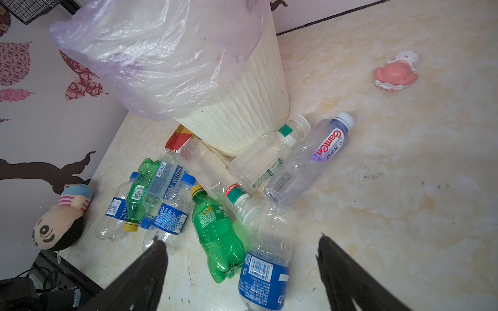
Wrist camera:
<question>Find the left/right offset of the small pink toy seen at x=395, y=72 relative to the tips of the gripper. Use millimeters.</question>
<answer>Something like 257 mm right.</answer>
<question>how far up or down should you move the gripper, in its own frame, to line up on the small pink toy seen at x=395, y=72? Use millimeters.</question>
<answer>The gripper should go 64 mm up.</answer>
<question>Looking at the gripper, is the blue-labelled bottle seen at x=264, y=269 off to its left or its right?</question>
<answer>For the blue-labelled bottle seen at x=264, y=269, it's right.</answer>
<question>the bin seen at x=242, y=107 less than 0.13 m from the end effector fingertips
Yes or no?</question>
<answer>no</answer>
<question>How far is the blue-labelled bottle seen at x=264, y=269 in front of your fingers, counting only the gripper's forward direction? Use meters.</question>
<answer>Looks like 0.076 m.</answer>
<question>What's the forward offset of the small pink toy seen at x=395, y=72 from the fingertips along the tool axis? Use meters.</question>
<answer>0.260 m from the fingertips.</answer>
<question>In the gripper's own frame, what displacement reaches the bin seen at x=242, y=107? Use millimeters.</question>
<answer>It's 3 mm left, 22 mm up and 204 mm forward in the gripper's frame.</answer>
